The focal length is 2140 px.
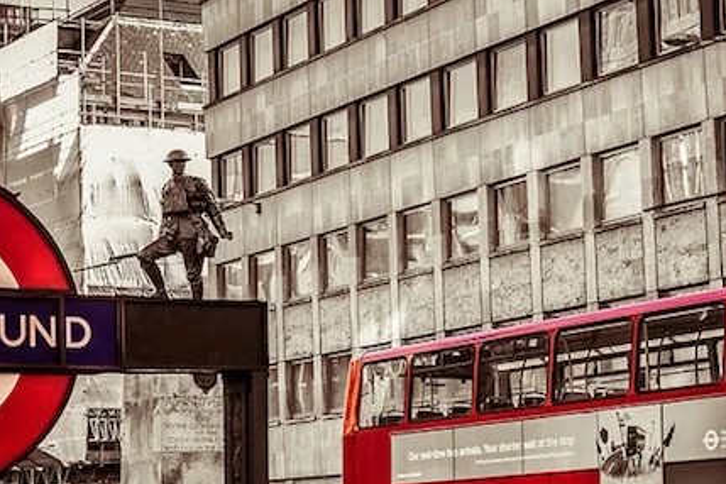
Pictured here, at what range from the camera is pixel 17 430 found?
16.0 feet

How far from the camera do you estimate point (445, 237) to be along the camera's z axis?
4867cm

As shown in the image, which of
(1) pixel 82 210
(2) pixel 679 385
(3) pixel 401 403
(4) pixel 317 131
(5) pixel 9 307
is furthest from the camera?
(1) pixel 82 210

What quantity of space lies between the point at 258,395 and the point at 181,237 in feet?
83.6

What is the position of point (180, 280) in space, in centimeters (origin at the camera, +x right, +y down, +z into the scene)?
(-566, 118, 6607)

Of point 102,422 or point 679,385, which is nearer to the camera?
point 679,385

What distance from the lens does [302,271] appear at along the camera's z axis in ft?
179

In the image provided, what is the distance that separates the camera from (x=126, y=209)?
64.7 m

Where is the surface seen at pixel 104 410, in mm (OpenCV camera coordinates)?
(-7538, 4905, 62027)

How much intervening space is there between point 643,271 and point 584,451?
1766 cm

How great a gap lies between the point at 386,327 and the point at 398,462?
22188 mm

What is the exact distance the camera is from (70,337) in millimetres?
5368

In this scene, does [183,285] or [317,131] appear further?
[183,285]

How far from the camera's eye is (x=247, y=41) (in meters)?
57.3

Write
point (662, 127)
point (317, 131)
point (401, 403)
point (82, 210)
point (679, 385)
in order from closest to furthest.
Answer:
point (679, 385) → point (401, 403) → point (662, 127) → point (317, 131) → point (82, 210)

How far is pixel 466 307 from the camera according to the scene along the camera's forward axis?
47580 mm

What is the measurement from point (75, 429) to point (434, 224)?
1784 cm

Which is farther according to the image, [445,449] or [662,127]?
[662,127]

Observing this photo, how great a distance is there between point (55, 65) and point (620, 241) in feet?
99.7

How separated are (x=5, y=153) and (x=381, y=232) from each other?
2216 cm

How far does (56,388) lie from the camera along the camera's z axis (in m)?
5.07

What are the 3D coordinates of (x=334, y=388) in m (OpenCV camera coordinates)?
(-0.70, 3.57, 52.14)

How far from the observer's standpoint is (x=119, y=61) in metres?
69.2
